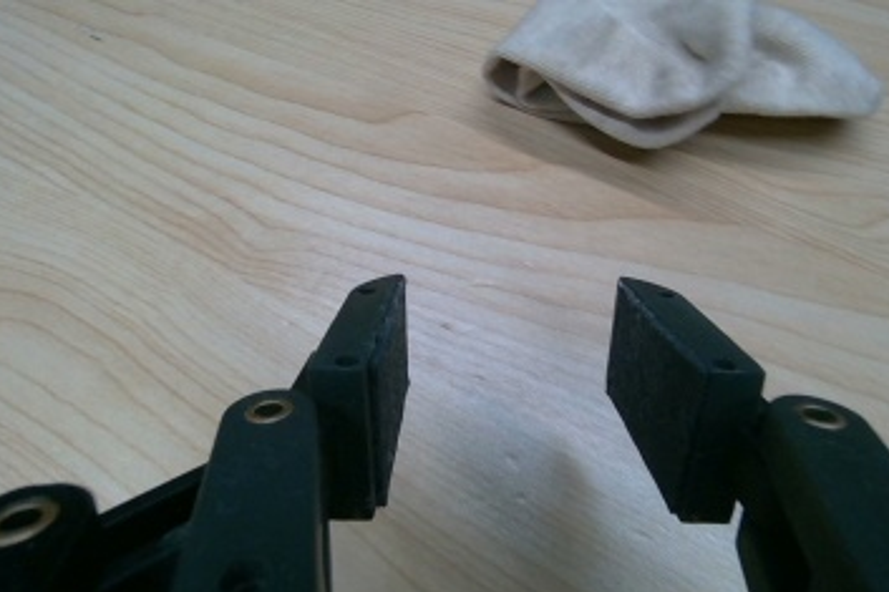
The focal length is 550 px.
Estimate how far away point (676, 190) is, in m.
0.169
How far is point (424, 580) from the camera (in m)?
0.109
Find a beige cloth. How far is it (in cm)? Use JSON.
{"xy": [638, 69], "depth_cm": 16.0}
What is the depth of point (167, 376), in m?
0.134
